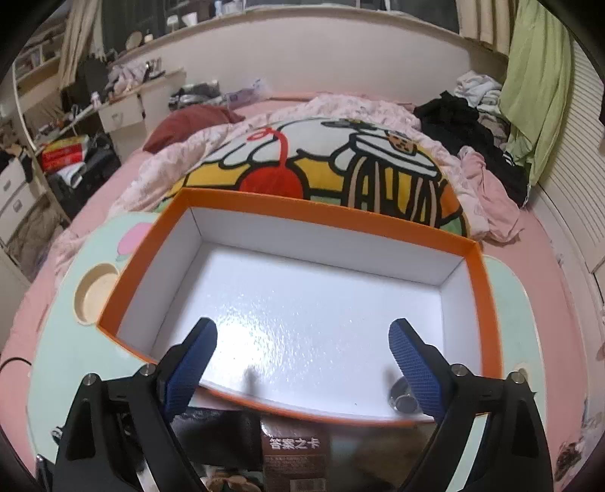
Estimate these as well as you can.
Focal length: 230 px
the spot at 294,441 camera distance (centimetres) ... 12.0
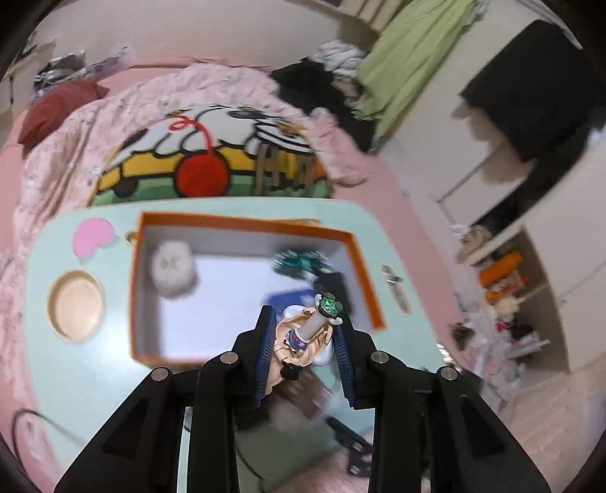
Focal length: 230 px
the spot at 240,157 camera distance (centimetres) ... 30.6
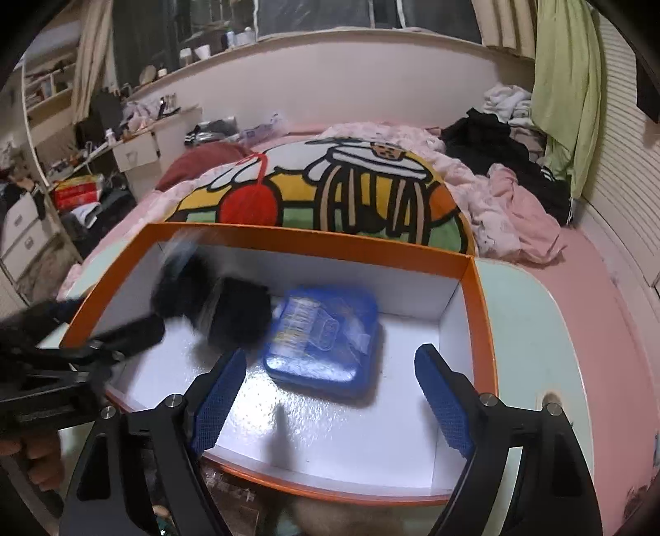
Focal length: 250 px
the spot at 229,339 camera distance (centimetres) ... 15.1
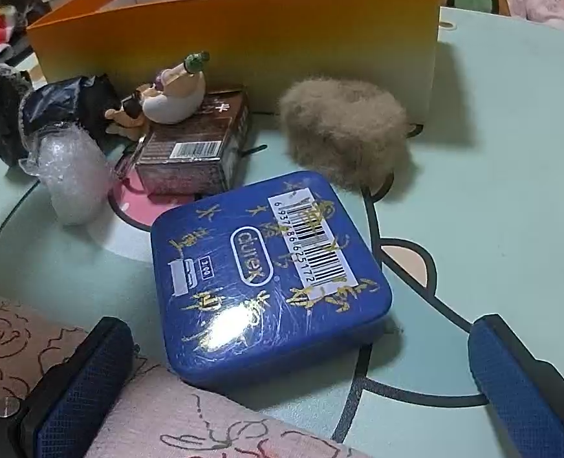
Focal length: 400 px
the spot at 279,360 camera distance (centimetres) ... 10.0
